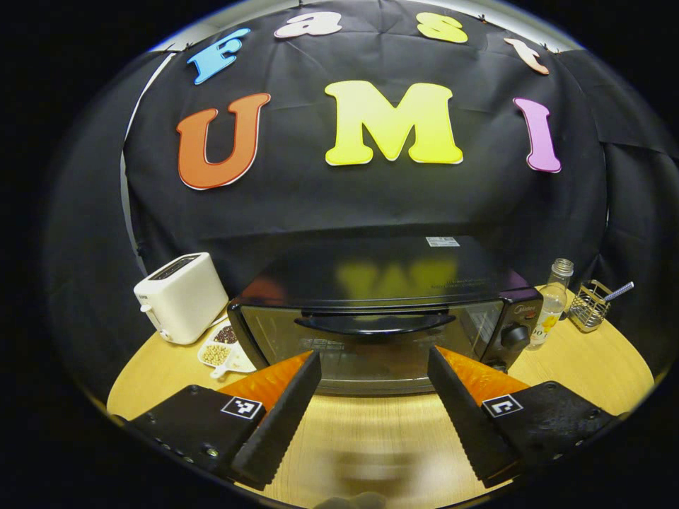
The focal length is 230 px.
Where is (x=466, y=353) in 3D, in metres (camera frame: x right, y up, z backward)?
(0.133, -0.123, -0.195)

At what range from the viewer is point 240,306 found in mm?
205

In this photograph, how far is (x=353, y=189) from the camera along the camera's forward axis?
1.659 feet

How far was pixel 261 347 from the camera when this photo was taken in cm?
22.7

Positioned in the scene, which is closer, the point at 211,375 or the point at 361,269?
the point at 361,269

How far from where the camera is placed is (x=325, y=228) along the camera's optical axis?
1.737ft

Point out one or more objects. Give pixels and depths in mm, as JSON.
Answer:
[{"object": "closed electric oven", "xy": [378, 318], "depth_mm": 175}]

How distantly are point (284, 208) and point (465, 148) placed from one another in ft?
1.562

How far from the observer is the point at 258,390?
90mm

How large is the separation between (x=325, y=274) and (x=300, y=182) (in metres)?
0.346

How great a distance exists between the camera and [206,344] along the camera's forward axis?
1.190ft

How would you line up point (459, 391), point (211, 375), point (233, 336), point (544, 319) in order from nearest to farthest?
point (459, 391), point (544, 319), point (211, 375), point (233, 336)

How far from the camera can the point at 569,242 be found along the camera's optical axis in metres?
0.457

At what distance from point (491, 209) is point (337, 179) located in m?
0.399

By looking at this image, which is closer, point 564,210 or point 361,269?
point 361,269

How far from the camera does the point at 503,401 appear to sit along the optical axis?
5.3cm

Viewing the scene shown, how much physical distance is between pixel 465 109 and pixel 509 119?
137mm

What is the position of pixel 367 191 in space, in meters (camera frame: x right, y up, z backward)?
(0.061, 0.166, -0.504)
